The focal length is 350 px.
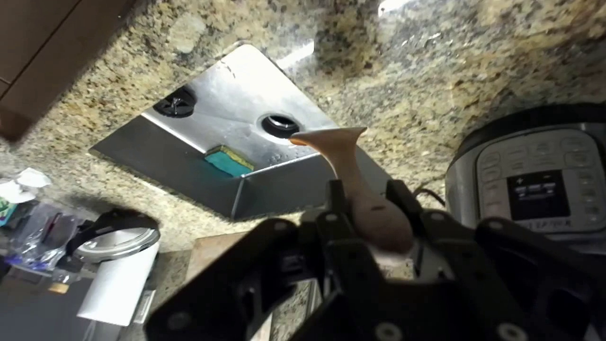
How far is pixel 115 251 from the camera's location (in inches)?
40.26

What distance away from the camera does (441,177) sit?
543 mm

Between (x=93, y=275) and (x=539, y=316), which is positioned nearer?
(x=539, y=316)

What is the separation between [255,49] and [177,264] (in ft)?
3.335

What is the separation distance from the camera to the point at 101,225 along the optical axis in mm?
943

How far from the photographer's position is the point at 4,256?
3.334ft

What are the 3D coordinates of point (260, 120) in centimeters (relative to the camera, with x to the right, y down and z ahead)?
(-9.7, -11.2, 75.8)

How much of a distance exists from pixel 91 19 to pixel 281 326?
105.5 cm

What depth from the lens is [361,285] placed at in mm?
85

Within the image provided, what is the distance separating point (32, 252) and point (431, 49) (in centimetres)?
117.2

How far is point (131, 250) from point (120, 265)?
0.298 ft

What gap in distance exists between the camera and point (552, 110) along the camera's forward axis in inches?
14.77

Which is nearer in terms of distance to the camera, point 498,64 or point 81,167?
point 498,64

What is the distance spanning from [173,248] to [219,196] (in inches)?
17.54

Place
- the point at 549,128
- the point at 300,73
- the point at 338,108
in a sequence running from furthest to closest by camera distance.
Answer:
the point at 338,108, the point at 300,73, the point at 549,128

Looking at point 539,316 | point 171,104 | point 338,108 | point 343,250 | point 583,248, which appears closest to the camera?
point 539,316

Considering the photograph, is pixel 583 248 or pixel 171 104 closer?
pixel 583 248

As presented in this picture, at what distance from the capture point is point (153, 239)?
105.3cm

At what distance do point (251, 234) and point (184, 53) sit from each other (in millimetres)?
364

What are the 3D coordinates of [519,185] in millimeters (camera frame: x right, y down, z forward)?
(200, 14, 325)

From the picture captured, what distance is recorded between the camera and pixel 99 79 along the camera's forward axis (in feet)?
1.601

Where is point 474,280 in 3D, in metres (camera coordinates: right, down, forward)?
(0.043, 0.028, 0.087)

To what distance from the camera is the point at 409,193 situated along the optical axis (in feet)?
0.507
